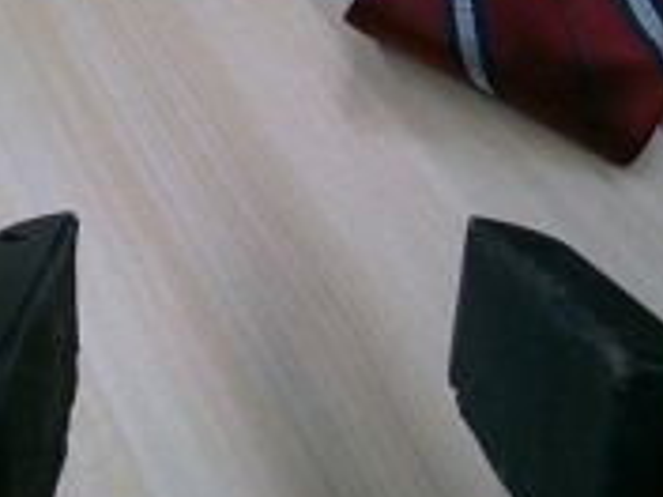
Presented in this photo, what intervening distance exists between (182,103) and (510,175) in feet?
0.239

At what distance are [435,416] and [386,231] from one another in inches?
1.49

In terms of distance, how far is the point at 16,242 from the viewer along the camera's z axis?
8.9 cm

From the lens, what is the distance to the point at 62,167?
0.593 ft

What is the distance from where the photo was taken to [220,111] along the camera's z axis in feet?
0.602

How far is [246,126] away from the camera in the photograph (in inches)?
7.18

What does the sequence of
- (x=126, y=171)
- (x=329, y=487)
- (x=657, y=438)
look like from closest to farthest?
(x=657, y=438), (x=329, y=487), (x=126, y=171)

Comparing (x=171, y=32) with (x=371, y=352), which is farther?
(x=171, y=32)

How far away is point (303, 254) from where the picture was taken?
17.3 cm

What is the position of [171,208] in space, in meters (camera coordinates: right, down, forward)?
(-0.035, -0.009, 0.177)

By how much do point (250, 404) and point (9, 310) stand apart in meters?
0.094

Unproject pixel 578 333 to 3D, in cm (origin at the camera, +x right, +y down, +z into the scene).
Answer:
(2.2, 0.8, 8.0)

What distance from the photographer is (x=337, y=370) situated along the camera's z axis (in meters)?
0.165

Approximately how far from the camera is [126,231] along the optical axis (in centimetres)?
17.5

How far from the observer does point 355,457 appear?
0.160 metres

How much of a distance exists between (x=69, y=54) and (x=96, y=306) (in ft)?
0.211

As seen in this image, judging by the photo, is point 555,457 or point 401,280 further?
point 401,280

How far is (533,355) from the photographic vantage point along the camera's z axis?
89 millimetres

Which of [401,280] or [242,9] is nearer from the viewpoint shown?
[401,280]

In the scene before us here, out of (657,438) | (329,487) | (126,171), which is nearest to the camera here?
(657,438)

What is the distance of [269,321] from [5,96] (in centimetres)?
8.5

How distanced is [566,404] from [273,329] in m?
0.092

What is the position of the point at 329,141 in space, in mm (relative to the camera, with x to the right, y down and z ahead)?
(-1, -23, 181)
